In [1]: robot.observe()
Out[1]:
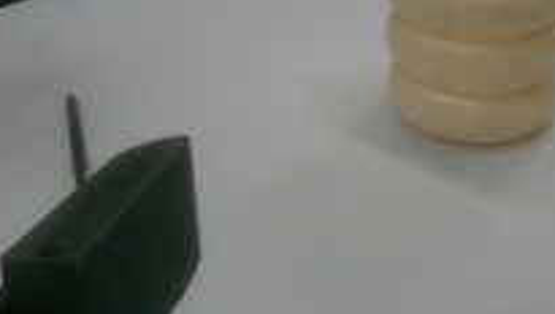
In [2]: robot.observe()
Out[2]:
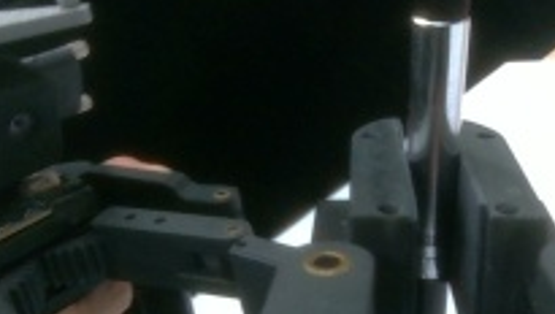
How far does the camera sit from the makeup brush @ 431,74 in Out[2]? About 8.1 centimeters.
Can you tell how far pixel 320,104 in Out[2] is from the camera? 128.9 centimeters.
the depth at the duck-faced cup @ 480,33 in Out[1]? Approximately 27.7 centimeters.
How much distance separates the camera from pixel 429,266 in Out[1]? 25.7 centimeters from the camera.
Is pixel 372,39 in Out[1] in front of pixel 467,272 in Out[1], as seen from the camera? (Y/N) N
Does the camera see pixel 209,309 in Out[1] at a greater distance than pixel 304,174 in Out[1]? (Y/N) N
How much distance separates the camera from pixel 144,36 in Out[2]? Roughly 117.6 centimeters.
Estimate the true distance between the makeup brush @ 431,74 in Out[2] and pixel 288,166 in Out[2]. Around 119.9 centimeters, point to point.
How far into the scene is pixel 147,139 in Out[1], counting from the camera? Somewhere near 36.7 centimeters.
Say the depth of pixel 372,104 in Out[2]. Around 132.4 centimeters.
